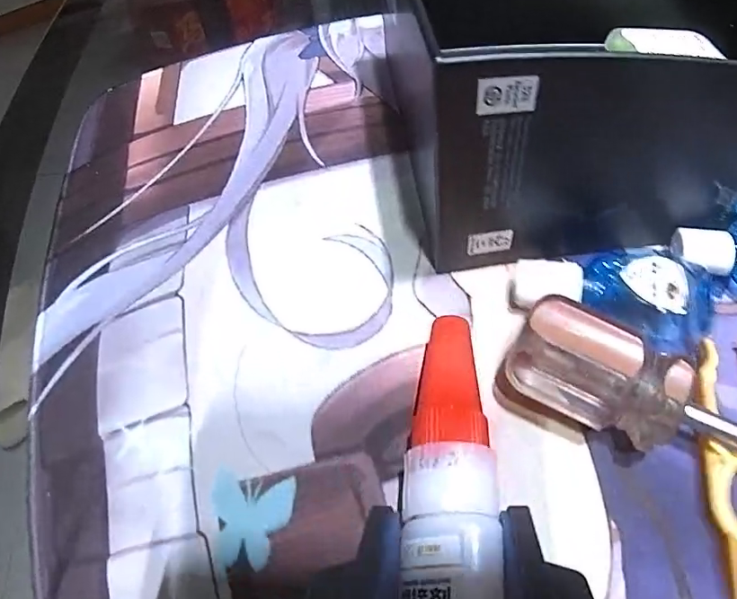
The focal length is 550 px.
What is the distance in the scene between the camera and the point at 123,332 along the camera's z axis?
16.6 cm

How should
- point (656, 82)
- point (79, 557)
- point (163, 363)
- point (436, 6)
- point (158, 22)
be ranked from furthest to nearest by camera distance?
1. point (158, 22)
2. point (436, 6)
3. point (163, 363)
4. point (79, 557)
5. point (656, 82)

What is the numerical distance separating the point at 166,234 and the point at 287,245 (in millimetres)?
47

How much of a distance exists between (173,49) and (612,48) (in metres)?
0.950

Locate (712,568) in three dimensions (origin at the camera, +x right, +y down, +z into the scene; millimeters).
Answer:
(85, 66, 107)

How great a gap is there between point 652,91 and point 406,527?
0.362ft

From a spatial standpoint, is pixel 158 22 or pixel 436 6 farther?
pixel 158 22

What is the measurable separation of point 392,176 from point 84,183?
0.427ft

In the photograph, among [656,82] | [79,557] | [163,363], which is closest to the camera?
[656,82]

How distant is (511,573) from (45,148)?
1.001 ft

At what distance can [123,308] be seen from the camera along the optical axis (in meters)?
0.171

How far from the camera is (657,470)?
12.3 centimetres

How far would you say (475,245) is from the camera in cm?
15.1

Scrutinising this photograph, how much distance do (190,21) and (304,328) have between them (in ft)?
3.285

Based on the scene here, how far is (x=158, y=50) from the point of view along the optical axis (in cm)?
94.9

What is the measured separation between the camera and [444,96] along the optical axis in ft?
0.349

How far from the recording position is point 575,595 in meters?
0.078

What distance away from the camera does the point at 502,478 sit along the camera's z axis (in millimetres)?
128

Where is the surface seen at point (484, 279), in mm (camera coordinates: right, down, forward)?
(34, -6, 159)

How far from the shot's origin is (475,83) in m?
0.104

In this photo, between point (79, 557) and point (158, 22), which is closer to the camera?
point (79, 557)

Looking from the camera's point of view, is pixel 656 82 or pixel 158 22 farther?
pixel 158 22

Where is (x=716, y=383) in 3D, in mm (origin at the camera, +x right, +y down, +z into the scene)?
(98, 21, 133)
